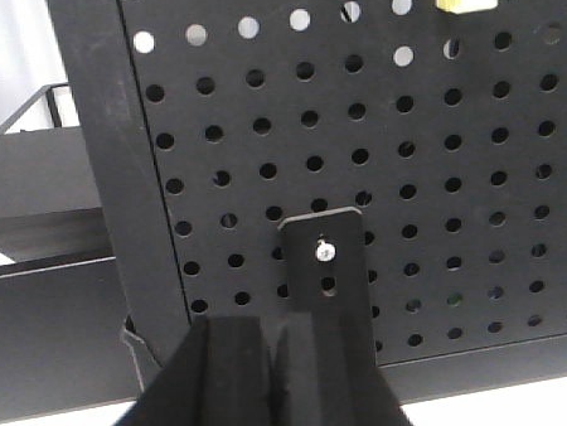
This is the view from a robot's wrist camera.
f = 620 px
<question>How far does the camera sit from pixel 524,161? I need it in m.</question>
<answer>0.219m</answer>
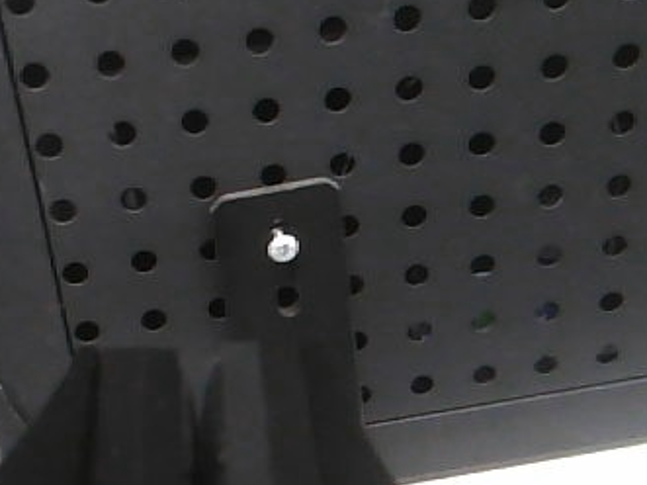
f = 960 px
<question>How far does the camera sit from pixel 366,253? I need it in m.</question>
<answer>0.231m</answer>
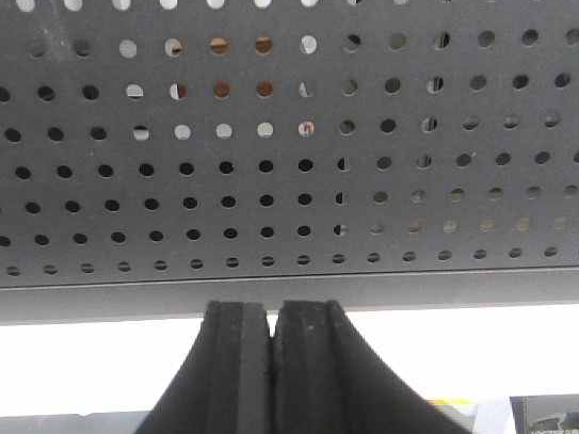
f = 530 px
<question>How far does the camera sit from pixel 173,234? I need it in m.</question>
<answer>0.227m</answer>
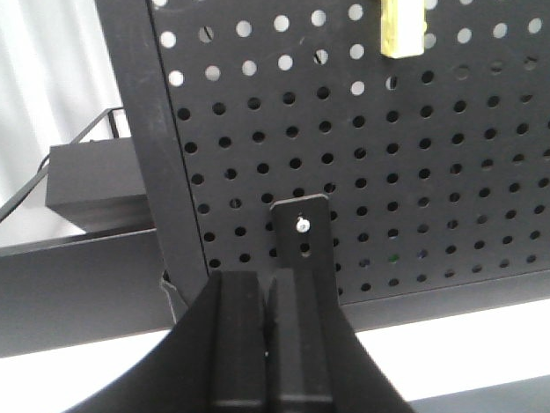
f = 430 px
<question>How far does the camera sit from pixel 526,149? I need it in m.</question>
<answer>0.221m</answer>
